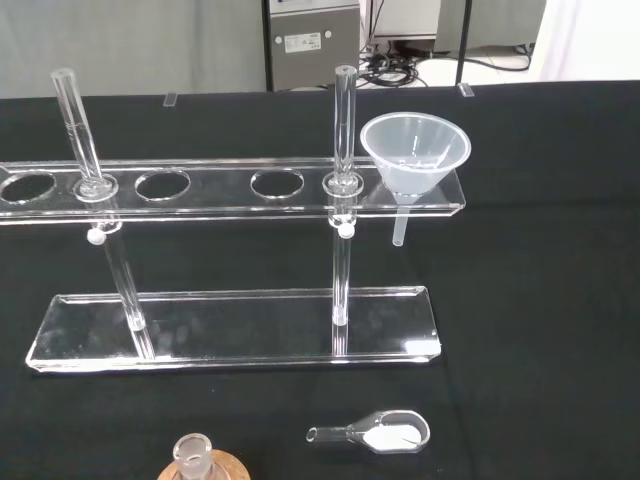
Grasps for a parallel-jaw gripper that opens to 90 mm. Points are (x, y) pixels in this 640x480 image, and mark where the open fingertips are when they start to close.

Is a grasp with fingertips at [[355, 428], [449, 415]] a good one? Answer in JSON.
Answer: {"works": false, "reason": "finger_hits_object"}

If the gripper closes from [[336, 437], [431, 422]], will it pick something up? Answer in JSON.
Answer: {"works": true}

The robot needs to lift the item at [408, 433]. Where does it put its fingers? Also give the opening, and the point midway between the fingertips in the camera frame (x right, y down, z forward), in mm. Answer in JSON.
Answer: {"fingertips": [[358, 464], [412, 404]], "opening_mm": 79, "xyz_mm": [56, 170, 542]}

